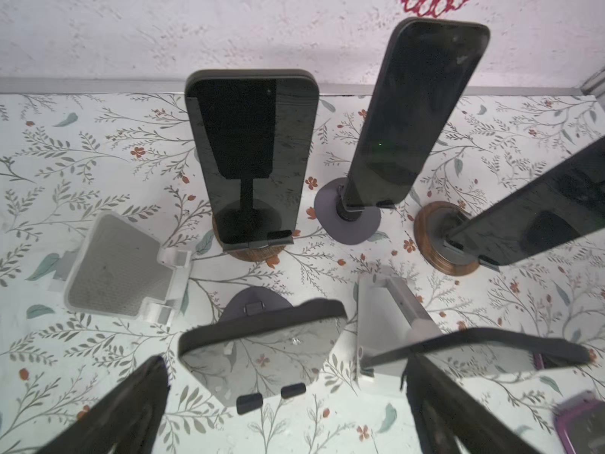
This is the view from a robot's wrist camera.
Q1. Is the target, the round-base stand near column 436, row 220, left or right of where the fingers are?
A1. The side of the gripper that the round-base stand near column 436, row 220 is on is the right.

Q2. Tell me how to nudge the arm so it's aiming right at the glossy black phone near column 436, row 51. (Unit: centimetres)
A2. The gripper is lined up with the glossy black phone near column 436, row 51 once it moves 10.0cm right and 10.9cm up.

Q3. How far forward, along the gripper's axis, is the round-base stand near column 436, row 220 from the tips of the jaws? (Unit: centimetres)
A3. Moving straight along its axis, the tool tip reaches the level of the round-base stand near column 436, row 220 after 22.9cm.

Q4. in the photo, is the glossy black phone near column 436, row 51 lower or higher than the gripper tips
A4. The glossy black phone near column 436, row 51 is higher in the photo.

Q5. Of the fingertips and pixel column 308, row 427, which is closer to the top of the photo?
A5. The fingertips are closer to the top edge than pixel column 308, row 427.

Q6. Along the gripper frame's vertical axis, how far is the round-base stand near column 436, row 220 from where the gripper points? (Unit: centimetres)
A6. The TCP, moving up or down in the gripper frame to center on the round-base stand near column 436, row 220, needs to go 5.3cm down.

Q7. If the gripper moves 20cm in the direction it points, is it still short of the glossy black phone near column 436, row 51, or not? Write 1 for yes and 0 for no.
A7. 0

